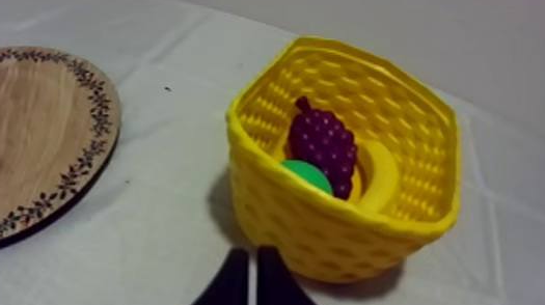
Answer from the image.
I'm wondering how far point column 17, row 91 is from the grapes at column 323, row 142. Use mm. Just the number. 332
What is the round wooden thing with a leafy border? It looks like a wooden plate or board.
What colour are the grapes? Dark purple
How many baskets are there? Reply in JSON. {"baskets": 1}
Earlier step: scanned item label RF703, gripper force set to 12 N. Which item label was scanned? RF703
